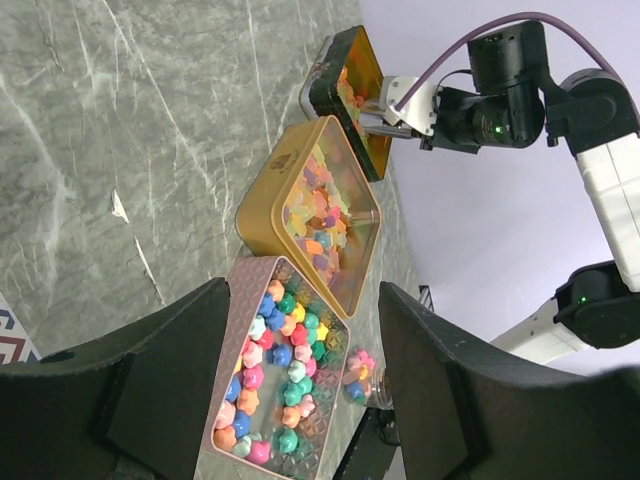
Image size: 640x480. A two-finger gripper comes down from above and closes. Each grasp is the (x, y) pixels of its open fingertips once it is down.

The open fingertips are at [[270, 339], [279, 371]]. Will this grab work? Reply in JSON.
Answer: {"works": true}

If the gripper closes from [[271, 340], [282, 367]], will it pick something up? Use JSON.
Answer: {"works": true}

